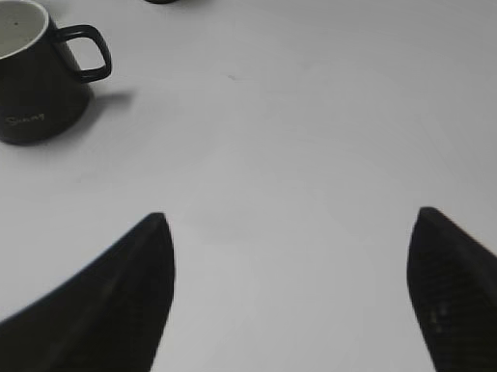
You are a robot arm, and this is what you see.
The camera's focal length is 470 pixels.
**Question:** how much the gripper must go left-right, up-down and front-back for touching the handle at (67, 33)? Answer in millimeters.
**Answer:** left by 175 millimetres, then up by 1 millimetre, then forward by 287 millimetres

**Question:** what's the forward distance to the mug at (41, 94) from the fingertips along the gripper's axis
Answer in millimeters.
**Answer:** 258 millimetres

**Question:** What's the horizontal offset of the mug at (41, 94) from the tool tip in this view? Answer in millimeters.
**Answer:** left by 191 millimetres

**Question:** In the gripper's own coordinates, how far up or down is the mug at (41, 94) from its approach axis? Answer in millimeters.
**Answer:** down by 40 millimetres

